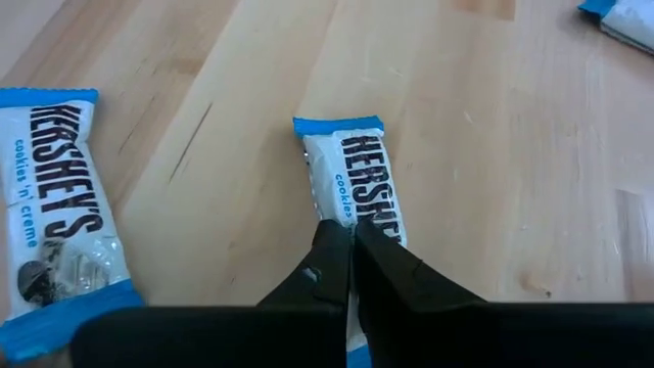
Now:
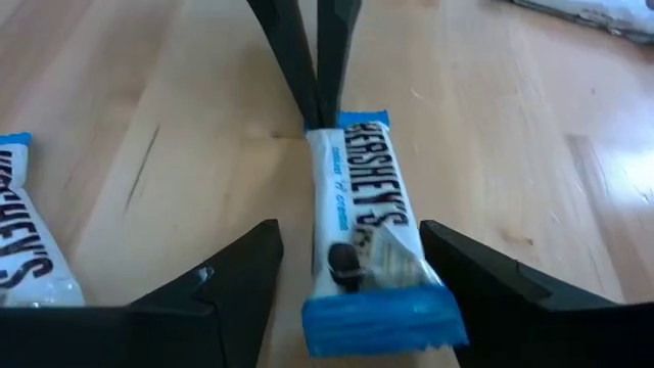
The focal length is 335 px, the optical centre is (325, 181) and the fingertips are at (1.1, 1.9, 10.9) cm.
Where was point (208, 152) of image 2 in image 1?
[251, 139]
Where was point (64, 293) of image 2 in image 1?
[110, 251]
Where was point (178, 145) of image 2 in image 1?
[224, 125]
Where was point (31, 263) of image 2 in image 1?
[85, 218]
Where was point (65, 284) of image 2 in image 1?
[111, 242]
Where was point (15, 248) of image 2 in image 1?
[74, 202]
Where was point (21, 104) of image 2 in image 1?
[94, 61]
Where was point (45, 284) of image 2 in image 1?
[94, 239]
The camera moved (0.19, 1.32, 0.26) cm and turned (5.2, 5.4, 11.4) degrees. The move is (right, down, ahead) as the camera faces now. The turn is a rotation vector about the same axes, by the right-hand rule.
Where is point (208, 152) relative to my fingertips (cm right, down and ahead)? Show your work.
Same point in image 1: (251, 139)
Lens distortion: small
With the camera's turn undone = (251, 139) rotated by (-5.2, -5.4, -11.4) degrees = (214, 188)
Parallax in y = 188 - 152 = 36 px
Pixels from centre = 188 - 181 = 7 px
Depth = (focal length · move down - pixels from centre · move ahead) / parallax = (335 · 1.32 - 7 · 0.26) / 36 = (442.2 - 1.82) / 36 = 440.38 / 36 = 12.2 cm
Right of the camera = (x - centre x) · depth / focal length = (208 - 325) · 12.2 / 335 = -4.3 cm
Down from the camera = (y - centre y) · depth / focal length = (152 - 181) · 12.2 / 335 = -1.1 cm
From the fingertips = (right, down, depth) - fingertips = (-4.3, -1.1, 12.2) - (1.1, 1.9, 10.9) = (-5.4, -3.0, 1.3) cm
If I closed now, would that point be between the fingertips? no
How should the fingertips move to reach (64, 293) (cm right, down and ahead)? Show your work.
Same point in image 1: (110, 251)
Lens distortion: small
With the camera's turn undone = (110, 251) rotated by (-5.2, -5.4, -11.4) degrees = (79, 338)
Parallax in y = 338 - 293 = 45 px
Pixels from centre = 338 - 181 = 157 px
Depth = (focal length · move down - pixels from centre · move ahead) / parallax = (335 · 1.32 - 157 · 0.26) / 45 = (442.2 - 40.82) / 45 = 401.38 / 45 = 8.9 cm
Right of the camera = (x - centre x) · depth / focal length = (64 - 325) · 8.9 / 335 = -6.9 cm
Down from the camera = (y - centre y) · depth / focal length = (293 - 181) · 8.9 / 335 = 3.0 cm
From the fingertips = (right, down, depth) - fingertips = (-6.9, 3.0, 8.9) - (1.1, 1.9, 10.9) = (-8.0, 1.1, -2.0) cm
If I closed now, would that point be between the fingertips? no
